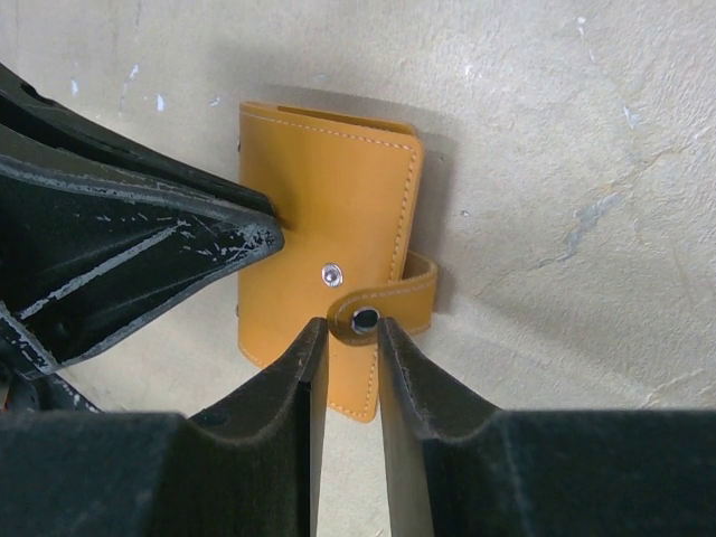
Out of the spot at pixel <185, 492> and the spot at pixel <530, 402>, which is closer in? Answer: spot at pixel <185, 492>
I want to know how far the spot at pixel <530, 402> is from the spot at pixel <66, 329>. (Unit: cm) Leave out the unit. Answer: 14.8
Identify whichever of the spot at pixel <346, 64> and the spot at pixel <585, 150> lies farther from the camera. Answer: spot at pixel <346, 64>
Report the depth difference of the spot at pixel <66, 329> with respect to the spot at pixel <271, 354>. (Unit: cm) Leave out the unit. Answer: -5.8
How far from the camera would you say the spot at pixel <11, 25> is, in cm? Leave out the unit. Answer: 27.2
